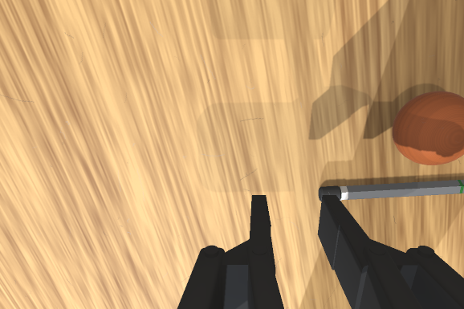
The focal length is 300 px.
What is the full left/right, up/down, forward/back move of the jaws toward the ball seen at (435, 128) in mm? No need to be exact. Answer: Right 71 mm, up 36 mm and forward 23 mm
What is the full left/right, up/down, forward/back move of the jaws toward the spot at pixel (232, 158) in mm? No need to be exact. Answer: Left 29 mm, up 7 mm and forward 58 mm
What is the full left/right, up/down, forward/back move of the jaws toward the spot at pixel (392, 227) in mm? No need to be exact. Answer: Right 82 mm, down 44 mm and forward 58 mm
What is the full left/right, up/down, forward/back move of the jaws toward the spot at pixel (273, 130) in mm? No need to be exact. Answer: Left 4 mm, up 25 mm and forward 59 mm
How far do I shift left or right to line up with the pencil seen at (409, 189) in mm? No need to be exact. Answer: Right 82 mm
